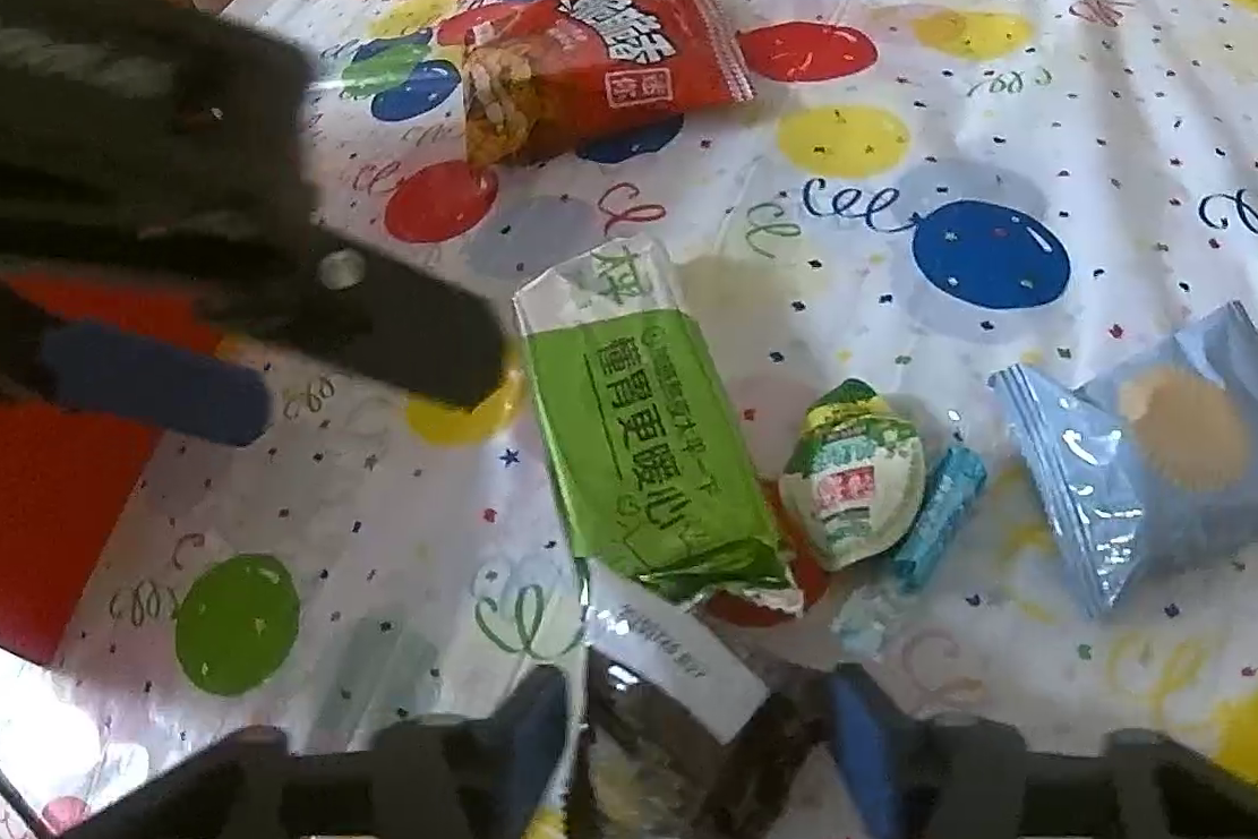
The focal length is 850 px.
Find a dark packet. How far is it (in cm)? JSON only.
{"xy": [694, 743], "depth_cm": 12.5}
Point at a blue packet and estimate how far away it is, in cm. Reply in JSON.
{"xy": [1191, 451], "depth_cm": 16.3}
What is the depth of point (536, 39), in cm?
27.6
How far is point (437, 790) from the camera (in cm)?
7.8
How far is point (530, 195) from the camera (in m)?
0.27
